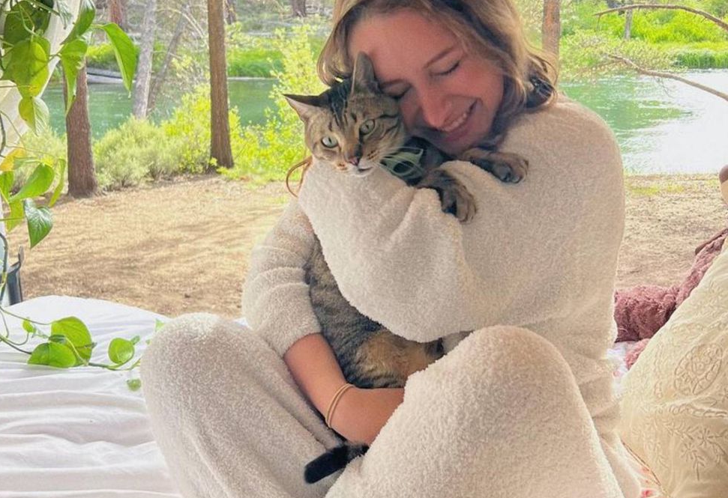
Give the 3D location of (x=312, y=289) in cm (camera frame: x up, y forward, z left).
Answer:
(-6, 141, 8)

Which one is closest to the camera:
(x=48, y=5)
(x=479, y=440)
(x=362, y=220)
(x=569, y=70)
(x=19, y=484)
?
(x=479, y=440)

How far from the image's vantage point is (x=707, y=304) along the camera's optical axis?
61.4 inches

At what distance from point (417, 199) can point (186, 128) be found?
1782 mm

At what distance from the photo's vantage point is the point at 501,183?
1.25 metres

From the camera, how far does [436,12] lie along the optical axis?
127cm

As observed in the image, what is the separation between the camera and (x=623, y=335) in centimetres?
208

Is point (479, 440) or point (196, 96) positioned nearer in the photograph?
point (479, 440)

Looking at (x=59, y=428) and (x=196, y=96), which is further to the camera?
(x=196, y=96)

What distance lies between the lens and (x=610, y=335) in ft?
4.40

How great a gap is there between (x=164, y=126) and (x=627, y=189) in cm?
140

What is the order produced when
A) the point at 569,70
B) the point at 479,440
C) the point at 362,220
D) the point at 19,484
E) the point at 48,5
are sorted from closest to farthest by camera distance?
the point at 479,440 → the point at 362,220 → the point at 19,484 → the point at 48,5 → the point at 569,70

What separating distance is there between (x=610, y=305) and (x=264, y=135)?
176 centimetres

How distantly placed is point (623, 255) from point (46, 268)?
1.77 m

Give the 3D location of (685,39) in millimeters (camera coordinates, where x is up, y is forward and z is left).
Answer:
(584, 2609, -896)

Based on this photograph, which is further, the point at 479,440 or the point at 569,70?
the point at 569,70

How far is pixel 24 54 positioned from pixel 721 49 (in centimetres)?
182

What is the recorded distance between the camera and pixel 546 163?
125 centimetres

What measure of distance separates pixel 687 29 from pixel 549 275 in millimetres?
1634

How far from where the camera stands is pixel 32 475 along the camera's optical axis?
1521 mm

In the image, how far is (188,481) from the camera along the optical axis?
1334 millimetres

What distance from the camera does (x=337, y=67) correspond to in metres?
1.42

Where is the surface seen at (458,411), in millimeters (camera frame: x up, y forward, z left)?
(-185, 1062, -108)
